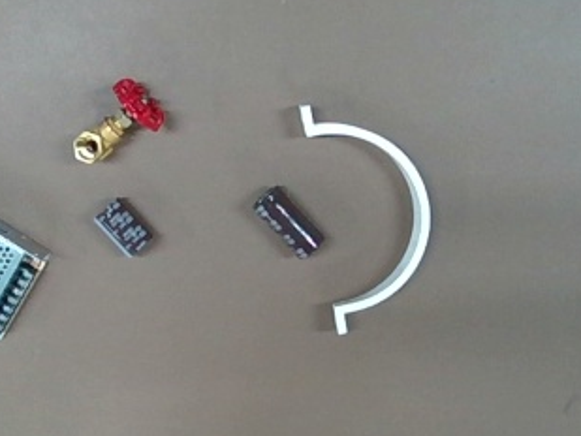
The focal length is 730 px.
the spot at (104, 79) depth from viewpoint (centimetres) = 61.4
the spot at (337, 173) depth from viewpoint (centimetres) = 64.2
the spot at (282, 299) depth from viewpoint (centimetres) = 65.6
